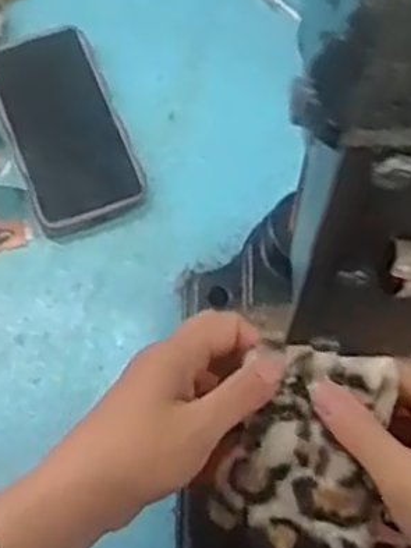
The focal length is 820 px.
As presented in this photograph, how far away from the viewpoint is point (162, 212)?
1.939 feet

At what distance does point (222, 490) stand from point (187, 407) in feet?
0.216

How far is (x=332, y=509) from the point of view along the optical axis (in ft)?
1.311

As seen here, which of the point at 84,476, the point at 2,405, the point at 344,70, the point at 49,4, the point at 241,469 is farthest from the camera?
the point at 49,4

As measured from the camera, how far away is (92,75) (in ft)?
2.065

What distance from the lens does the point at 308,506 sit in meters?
0.402

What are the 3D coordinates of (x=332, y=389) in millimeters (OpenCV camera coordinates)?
(62, 57, 408)

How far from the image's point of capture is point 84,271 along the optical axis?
569mm

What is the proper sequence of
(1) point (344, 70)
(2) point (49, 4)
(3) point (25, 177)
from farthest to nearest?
(2) point (49, 4) → (3) point (25, 177) → (1) point (344, 70)

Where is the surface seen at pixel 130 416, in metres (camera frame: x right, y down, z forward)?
(-0.035, 0.066, 0.376)

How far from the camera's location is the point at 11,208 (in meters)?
0.596

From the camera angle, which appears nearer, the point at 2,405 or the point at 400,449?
the point at 400,449

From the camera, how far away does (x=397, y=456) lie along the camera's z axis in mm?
392

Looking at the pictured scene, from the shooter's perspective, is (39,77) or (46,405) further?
(39,77)

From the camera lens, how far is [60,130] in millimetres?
615

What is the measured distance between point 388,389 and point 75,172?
0.294m

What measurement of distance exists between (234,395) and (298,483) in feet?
0.182

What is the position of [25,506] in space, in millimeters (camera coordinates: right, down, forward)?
(-82, 107, 367)

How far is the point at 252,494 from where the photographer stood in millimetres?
409

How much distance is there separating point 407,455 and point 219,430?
0.297ft

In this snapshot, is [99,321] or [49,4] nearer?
[99,321]

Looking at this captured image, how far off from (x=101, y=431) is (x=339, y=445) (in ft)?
0.377

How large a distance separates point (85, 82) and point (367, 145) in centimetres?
46.7
